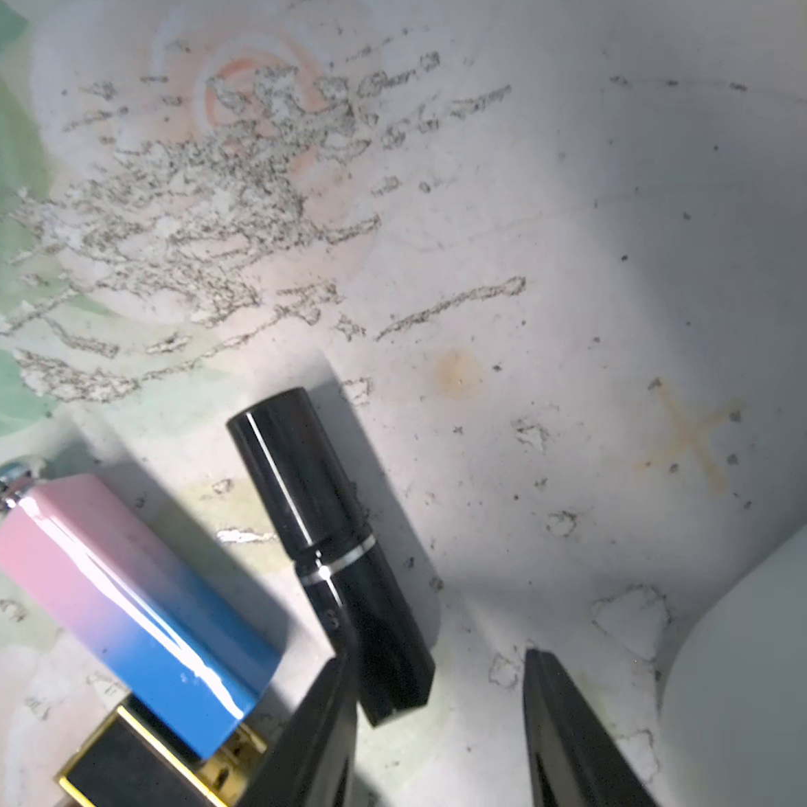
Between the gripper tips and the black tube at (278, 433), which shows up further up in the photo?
the black tube at (278, 433)

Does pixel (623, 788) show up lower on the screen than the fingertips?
yes

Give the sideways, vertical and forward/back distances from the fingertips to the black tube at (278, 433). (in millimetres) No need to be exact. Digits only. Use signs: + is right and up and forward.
[-35, 35, 30]

